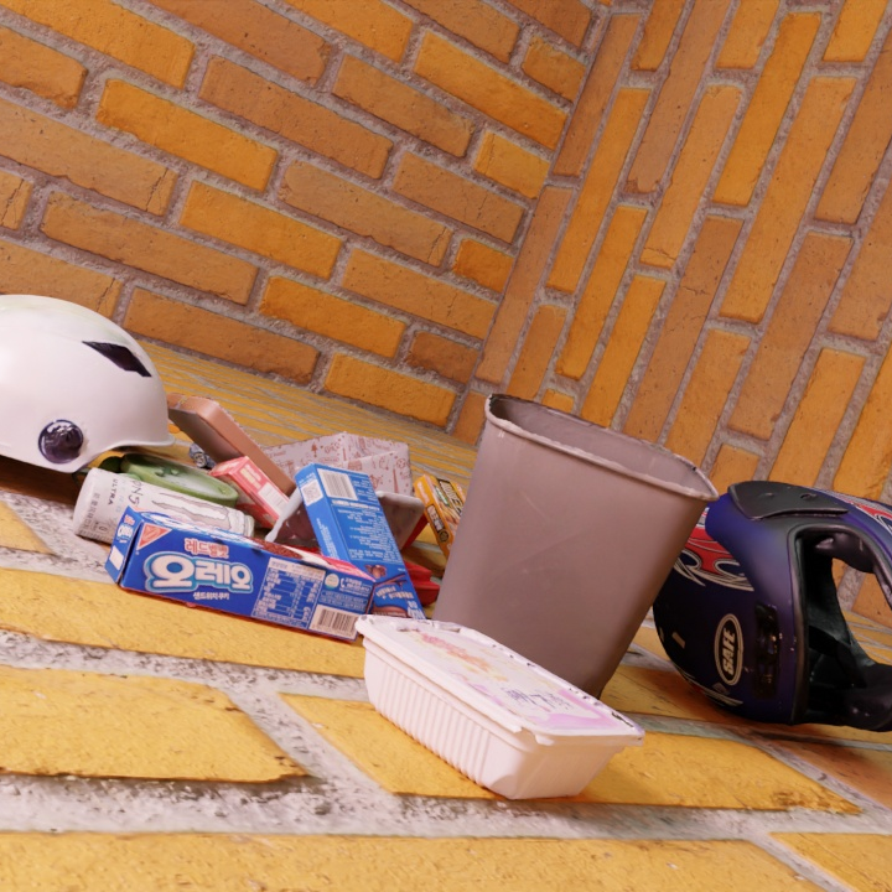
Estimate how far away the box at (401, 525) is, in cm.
110.5
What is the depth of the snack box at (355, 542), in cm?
100.8
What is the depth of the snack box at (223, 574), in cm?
89.4
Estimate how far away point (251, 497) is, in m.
1.14
